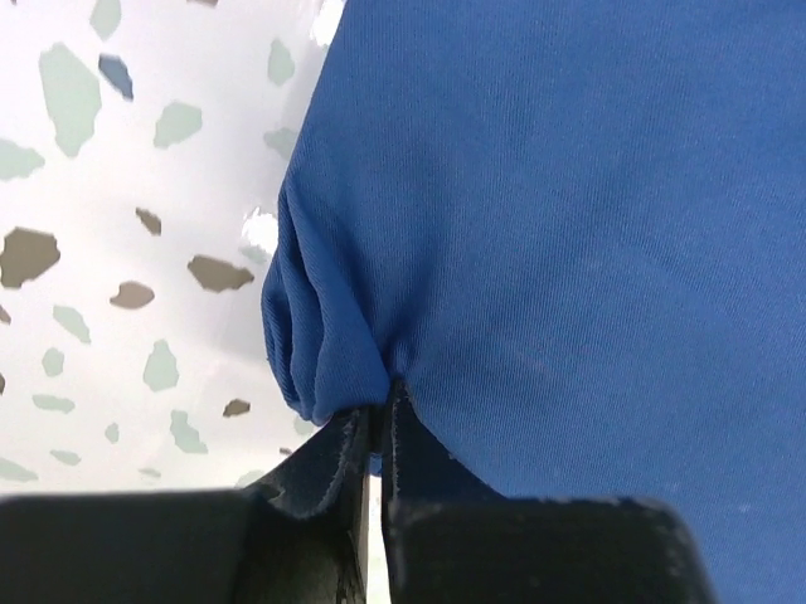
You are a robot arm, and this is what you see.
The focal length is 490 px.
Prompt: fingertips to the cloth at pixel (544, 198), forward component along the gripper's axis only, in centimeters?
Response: 2.6cm

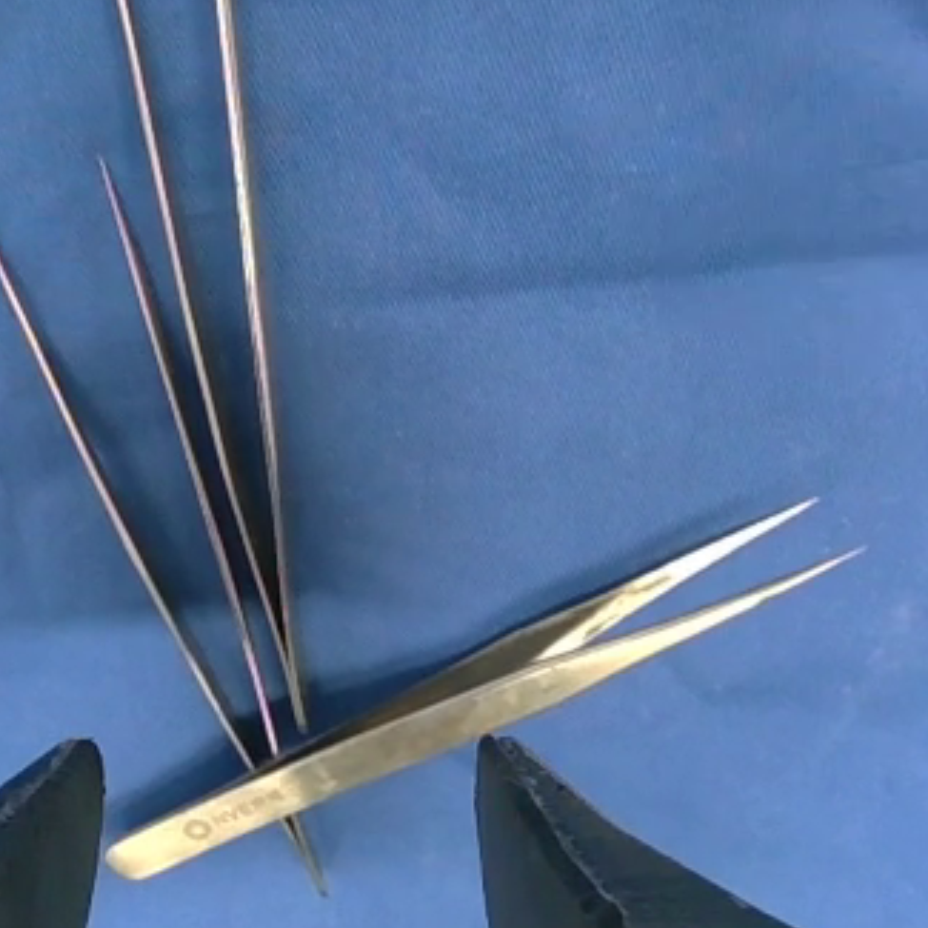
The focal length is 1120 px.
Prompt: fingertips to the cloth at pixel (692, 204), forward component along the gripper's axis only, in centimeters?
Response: 5.7cm

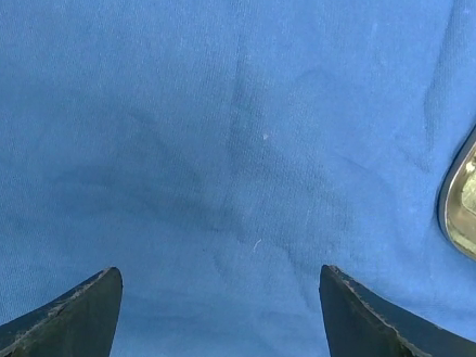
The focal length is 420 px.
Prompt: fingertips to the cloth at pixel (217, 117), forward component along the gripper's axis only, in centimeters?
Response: 6.8cm

